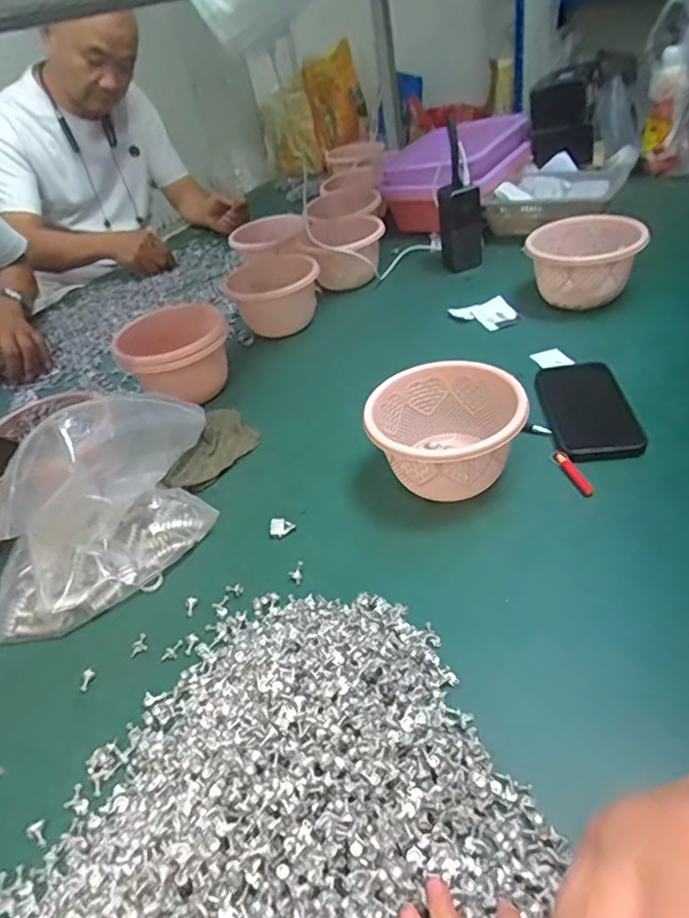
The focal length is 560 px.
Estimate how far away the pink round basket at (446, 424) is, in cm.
54.9
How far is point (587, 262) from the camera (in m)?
0.764
